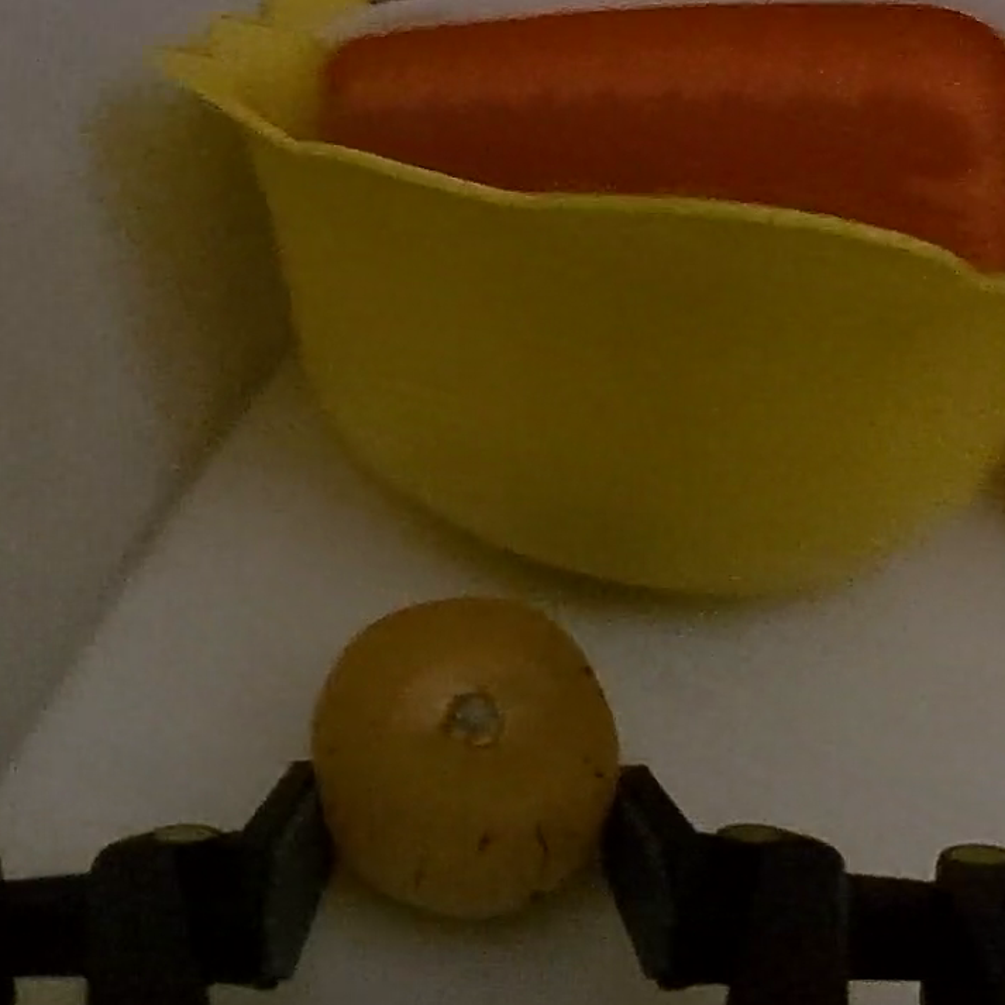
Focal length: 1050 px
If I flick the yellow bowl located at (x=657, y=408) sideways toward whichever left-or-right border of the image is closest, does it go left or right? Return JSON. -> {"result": "right"}
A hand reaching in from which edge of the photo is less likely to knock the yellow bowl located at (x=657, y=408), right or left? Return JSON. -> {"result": "left"}
